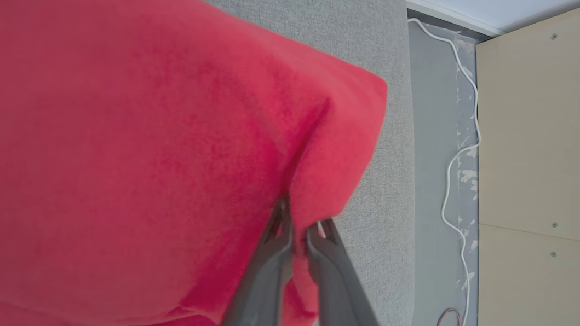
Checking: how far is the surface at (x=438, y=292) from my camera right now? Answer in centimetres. approximately 79.7 cm
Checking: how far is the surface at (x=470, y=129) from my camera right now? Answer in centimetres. approximately 86.6 cm
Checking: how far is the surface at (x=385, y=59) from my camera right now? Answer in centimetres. approximately 25.4 cm
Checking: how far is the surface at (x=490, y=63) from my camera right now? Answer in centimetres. approximately 84.7 cm
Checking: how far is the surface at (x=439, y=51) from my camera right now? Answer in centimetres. approximately 80.1 cm
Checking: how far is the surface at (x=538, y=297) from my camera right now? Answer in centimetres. approximately 68.3 cm
